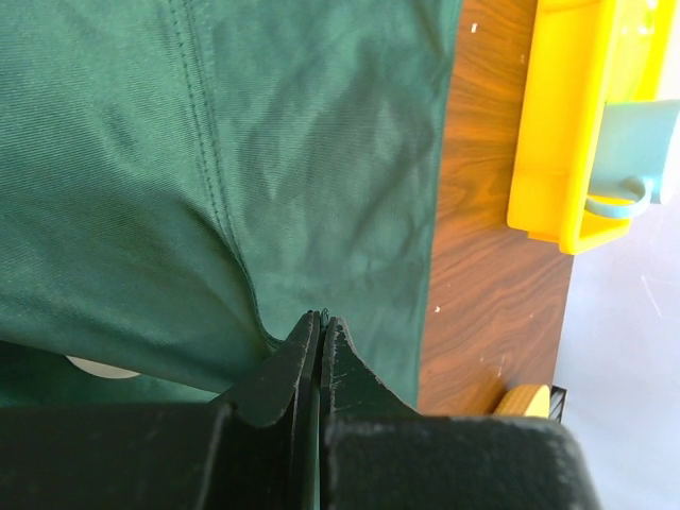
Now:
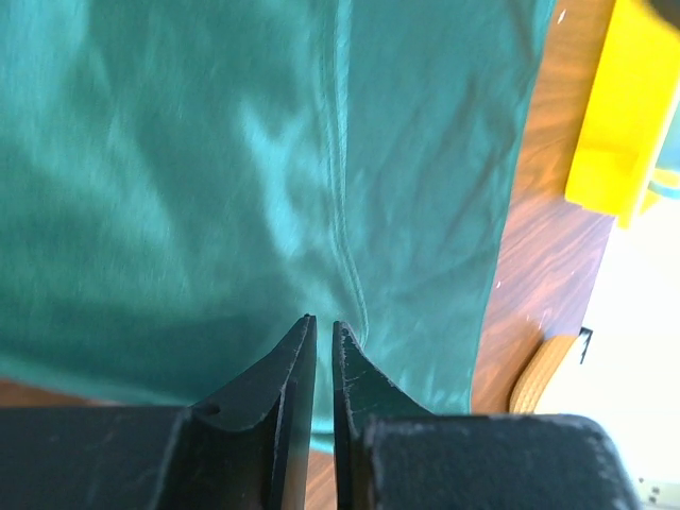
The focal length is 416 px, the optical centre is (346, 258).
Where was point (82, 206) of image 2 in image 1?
out of view
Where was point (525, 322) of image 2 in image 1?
[479, 364]
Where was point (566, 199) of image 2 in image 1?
[509, 225]
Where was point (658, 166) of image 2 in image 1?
[594, 188]
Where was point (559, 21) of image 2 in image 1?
[472, 31]
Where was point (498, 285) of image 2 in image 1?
[437, 310]
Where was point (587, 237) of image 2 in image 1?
[542, 278]
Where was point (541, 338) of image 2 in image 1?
[502, 388]
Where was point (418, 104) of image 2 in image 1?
[301, 66]
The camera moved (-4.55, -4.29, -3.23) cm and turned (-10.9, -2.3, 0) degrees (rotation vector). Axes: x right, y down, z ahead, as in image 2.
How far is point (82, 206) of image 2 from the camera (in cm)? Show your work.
Match in image 1: out of view, so can't triangulate
Estimated depth: about 10.2 cm
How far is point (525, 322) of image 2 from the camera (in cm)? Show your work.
Match in image 1: (479, 364)
Lens distortion: small
With the camera's turn undone = (479, 364) rotated by (10.9, 2.3, 0) degrees = (493, 284)
Disparity in y = 284 - 322 = -38 px
Pixels from centre = 284 - 258 = 26 px
Depth = (focal length * move down - pixels from centre * move ahead) / disparity = (416 * (-4.29) - 26 * (-3.23)) / (-38) = (-1784.64 - (-83.98)) / (-38) = -1700.66 / (-38) = 44.8 cm
